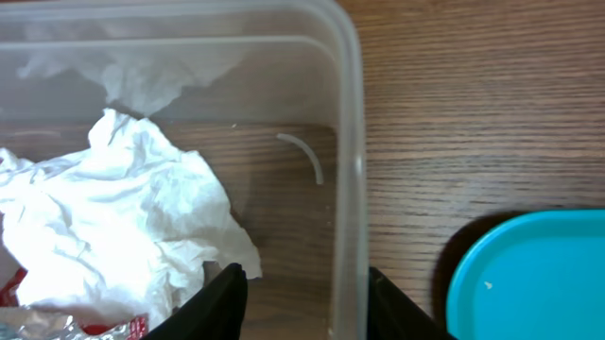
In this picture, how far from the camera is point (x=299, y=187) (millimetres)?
179 millimetres

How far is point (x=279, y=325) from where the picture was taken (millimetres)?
173 millimetres

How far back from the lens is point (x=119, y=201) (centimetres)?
16.6 centimetres

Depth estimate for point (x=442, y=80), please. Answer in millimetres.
168 millimetres

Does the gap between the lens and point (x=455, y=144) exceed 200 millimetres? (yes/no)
no

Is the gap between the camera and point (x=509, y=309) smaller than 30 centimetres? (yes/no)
yes

